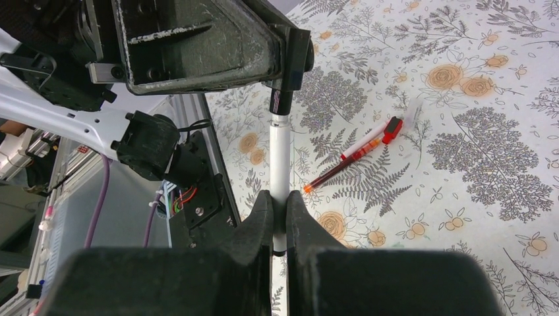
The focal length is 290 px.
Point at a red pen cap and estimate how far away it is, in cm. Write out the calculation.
Position in the image: (393, 128)
Opposite edges: (383, 143), (399, 119)
Size in pixels = √((399 − 383)² + (143 − 119)²) = 29 px
Actual size ≈ 3.4 cm
Distance = focal length × actual size / size in pixels = 290 × 3.4 / 29 = 34.0 cm
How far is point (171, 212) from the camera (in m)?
0.503
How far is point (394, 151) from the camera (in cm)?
34.6
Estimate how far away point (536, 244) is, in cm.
24.2
